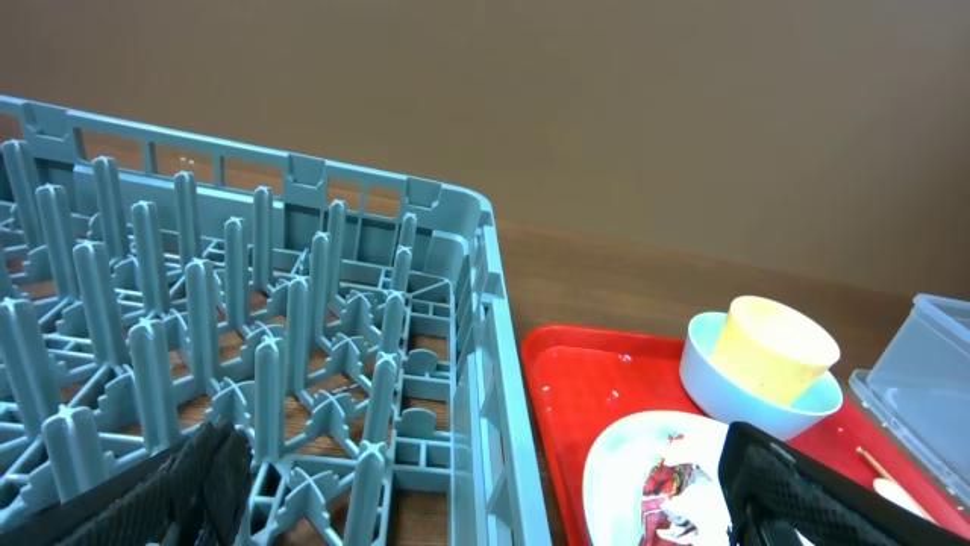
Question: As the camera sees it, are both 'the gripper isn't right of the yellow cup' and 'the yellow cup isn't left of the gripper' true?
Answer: yes

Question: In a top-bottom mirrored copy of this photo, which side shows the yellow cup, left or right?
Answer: right

